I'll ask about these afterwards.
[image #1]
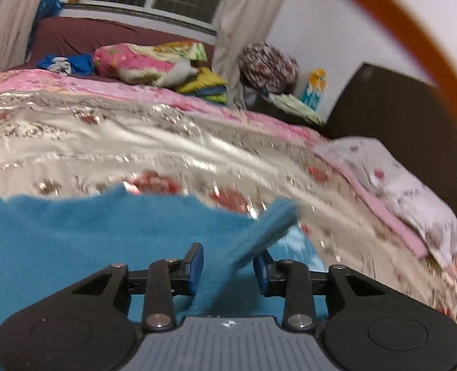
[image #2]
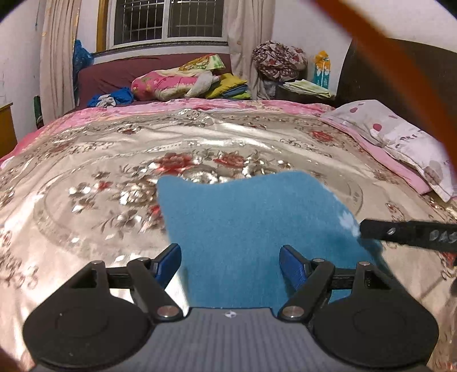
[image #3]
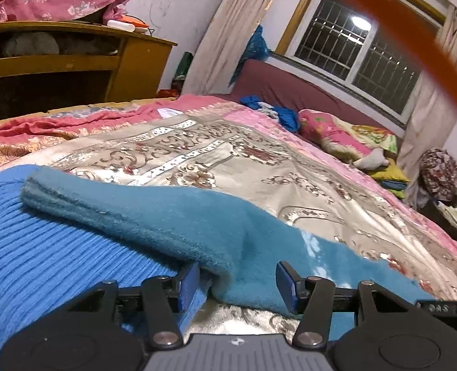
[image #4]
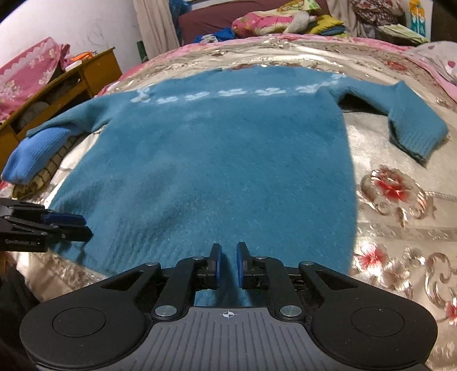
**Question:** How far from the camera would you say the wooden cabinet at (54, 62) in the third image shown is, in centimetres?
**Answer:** 64.8

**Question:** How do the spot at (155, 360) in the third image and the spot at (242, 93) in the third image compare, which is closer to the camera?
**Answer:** spot at (155, 360) in the third image

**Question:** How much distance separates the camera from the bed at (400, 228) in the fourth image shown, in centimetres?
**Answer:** 14.9

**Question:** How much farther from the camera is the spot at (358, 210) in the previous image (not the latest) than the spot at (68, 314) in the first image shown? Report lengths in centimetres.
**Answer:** 56.1

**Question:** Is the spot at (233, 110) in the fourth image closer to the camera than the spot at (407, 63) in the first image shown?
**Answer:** yes

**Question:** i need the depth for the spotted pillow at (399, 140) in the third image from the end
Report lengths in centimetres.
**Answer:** 53.9

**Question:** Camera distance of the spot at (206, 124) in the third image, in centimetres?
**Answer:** 74.1

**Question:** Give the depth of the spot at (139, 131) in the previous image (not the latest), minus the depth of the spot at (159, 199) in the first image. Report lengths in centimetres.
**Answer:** 19.1

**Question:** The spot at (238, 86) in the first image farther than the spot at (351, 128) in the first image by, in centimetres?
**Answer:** 64.2

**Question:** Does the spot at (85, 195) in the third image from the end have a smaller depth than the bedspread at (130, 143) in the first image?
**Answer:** yes

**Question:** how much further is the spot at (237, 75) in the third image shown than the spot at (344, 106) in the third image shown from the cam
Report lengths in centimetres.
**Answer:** 28.2

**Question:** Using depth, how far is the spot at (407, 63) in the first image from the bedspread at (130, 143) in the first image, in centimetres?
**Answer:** 154.6

